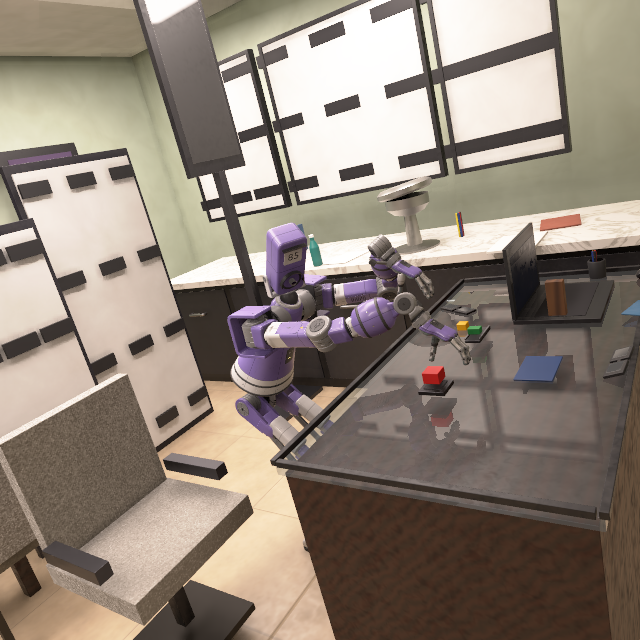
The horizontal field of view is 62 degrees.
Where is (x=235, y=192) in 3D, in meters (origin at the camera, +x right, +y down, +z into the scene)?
(-0.755, -1.139, 4.798)

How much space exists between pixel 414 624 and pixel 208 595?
96.0 centimetres

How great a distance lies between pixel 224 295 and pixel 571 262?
8.370 ft

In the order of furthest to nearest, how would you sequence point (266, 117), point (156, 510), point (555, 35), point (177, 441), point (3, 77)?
point (3, 77) → point (266, 117) → point (177, 441) → point (555, 35) → point (156, 510)

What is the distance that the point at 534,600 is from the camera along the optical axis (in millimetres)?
1293

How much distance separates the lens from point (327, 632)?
6.509ft

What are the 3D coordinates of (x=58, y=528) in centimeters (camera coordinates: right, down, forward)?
(-88.9, 70.9, 182.5)

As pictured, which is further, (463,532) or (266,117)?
(266,117)

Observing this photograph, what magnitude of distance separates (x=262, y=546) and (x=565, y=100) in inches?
118.26

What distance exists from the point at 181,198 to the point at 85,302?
11.829 ft

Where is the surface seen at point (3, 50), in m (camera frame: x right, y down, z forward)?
(-2.889, -2.460, 4.901)

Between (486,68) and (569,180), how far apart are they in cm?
139.0

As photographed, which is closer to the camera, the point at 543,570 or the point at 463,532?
the point at 543,570

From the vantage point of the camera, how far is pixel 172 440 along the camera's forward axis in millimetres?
3822

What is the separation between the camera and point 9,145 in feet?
16.613

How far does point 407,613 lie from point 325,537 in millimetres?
313

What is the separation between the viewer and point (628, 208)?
123.28 inches

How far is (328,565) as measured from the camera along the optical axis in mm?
1674

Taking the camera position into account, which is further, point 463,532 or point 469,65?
point 469,65

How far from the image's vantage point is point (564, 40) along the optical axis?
12.912 feet

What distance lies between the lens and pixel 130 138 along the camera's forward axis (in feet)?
20.192

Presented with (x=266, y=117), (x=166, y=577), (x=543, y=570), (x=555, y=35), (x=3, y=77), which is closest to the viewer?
(x=543, y=570)

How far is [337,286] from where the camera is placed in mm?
2236
